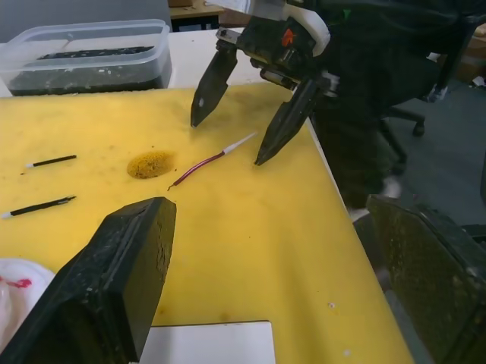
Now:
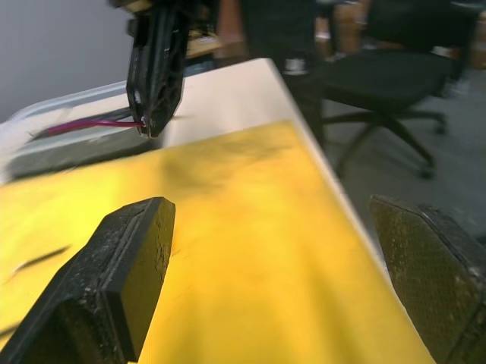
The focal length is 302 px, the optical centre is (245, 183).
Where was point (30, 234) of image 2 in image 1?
[38, 142]
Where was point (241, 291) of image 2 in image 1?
[223, 204]
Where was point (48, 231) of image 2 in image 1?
[56, 142]
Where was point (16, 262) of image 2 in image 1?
[26, 161]
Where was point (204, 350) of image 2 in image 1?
[189, 238]
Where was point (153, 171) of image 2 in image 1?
[155, 107]
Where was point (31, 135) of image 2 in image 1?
[35, 57]
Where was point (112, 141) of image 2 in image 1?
[120, 74]
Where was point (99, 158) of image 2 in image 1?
[105, 88]
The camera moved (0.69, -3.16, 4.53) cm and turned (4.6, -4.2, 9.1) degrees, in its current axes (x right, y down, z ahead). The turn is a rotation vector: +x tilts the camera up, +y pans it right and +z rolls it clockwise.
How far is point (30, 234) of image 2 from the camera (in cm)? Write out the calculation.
Match in image 1: (38, 142)
Lens distortion: small
Without the rotation = (38, 142) rotated by (-4.6, 4.2, -9.1) degrees = (68, 198)
Parallax in x = 68 - 30 = 38 px
Pixels from centre = 68 - 245 = -177 px
Depth = (focal length * move right - pixels from centre * move ahead) / parallax = (302 * 0.69 - (-177) * 4.53) / 38 = (208.38 - (-801.81)) / 38 = 1010.19 / 38 = 26.6 cm
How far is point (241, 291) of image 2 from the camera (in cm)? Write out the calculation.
Match in image 1: (223, 204)
Lens distortion: small
Without the rotation = (223, 204) rotated by (-4.6, 4.2, -9.1) degrees = (251, 230)
Parallax in y = 230 - 291 = -61 px
Pixels from centre = 230 - 183 = 47 px
Depth = (focal length * move down - pixels from centre * move ahead) / parallax = (302 * (-3.16) - 47 * 4.53) / (-61) = (-954.32 - 212.91) / (-61) = -1167.23 / (-61) = 19.1 cm
